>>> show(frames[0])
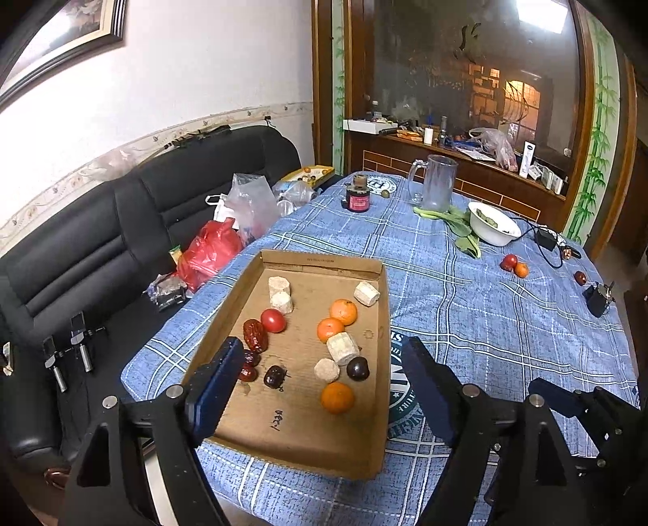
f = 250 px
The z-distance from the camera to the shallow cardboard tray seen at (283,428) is 21.3 cm.
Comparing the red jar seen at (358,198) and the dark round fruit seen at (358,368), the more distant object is the red jar.
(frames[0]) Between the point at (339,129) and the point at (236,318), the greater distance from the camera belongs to the point at (339,129).
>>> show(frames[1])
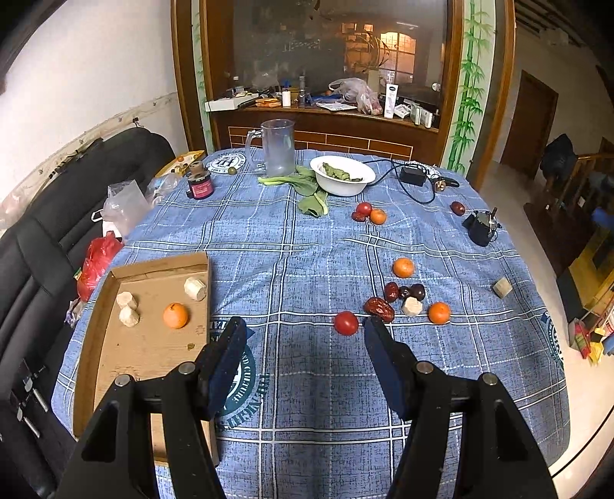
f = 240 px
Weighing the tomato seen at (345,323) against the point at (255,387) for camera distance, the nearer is the point at (255,387).
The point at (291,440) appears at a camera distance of 19.7 cm.
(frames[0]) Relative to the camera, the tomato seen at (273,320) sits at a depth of 29.7 cm.
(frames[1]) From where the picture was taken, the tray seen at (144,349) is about 25.3 cm away.
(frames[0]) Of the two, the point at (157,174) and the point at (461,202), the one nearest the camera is the point at (461,202).
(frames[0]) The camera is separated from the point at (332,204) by 60.3 cm.
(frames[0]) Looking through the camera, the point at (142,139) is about 84.3 cm away.
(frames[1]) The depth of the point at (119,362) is 23.1 cm.
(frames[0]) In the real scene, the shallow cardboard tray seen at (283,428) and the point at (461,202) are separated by 72.3 cm, point to point.
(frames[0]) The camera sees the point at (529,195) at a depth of 75.2 cm.
